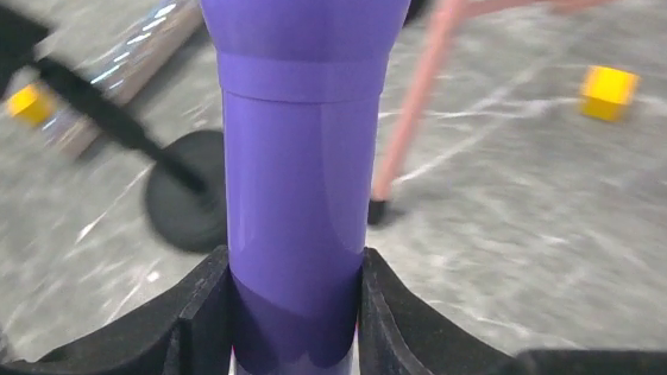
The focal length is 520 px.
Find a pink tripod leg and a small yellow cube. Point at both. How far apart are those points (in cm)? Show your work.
Pink tripod leg: at (448, 11), depth ≈ 27.1 cm
Small yellow cube: at (609, 84), depth ≈ 35.1 cm
Difference in the image plane ≈ 13.3 cm
Depth difference = 35.1 - 27.1 = 8.0 cm
Distance = √(difference in the image plane² + depth difference²) = √(13.3² + 8.0²) = 15.5 cm
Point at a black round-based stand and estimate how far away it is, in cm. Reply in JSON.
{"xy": [186, 213], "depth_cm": 42.2}
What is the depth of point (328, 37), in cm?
9.2
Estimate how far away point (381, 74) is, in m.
0.106
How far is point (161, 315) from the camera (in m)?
0.093
